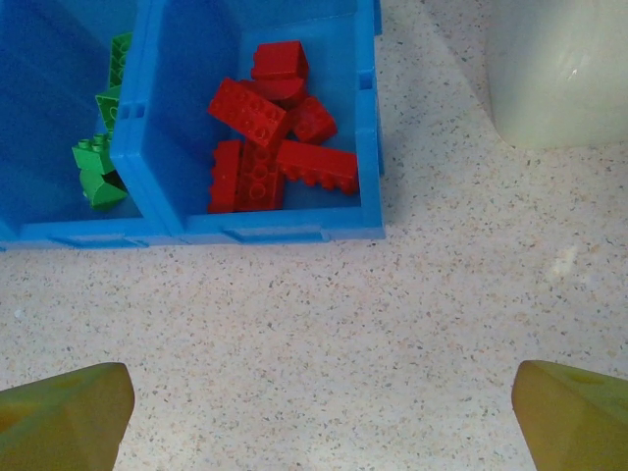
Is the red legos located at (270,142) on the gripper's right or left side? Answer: Left.
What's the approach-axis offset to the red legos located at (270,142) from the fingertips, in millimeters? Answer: 230 mm.
